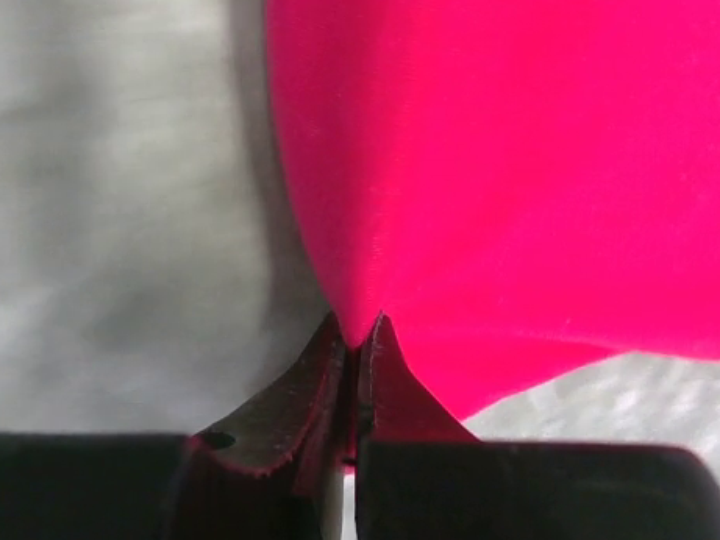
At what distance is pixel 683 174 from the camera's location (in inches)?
6.64

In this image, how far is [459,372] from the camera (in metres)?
0.171

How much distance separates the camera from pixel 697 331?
0.678 ft

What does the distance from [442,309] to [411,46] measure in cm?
6.7

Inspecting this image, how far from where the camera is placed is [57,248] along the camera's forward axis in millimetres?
120

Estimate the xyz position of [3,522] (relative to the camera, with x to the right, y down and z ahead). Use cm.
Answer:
(-1.8, 1.3, 3.2)

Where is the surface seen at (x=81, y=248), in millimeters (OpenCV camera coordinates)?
(-54, -4, 121)

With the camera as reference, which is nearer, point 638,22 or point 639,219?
point 638,22

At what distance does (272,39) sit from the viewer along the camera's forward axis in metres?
0.117

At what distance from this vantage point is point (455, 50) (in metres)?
0.128

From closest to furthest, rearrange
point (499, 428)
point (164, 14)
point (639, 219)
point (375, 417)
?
point (375, 417)
point (164, 14)
point (639, 219)
point (499, 428)

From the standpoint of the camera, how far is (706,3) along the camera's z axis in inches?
5.69

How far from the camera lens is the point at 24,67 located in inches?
4.09

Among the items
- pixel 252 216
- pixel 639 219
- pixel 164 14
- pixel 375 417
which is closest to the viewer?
pixel 375 417

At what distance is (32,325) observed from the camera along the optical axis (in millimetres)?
125

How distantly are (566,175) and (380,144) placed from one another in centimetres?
5.3

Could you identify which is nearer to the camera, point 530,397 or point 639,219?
point 639,219

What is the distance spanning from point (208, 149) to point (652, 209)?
12.3 cm

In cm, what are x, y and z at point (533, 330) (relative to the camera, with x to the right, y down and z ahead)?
(4.9, 1.7, 17.4)

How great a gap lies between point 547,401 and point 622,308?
0.133 feet

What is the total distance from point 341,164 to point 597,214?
0.076 m

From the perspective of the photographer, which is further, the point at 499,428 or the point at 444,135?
the point at 499,428

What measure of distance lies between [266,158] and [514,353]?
0.304ft
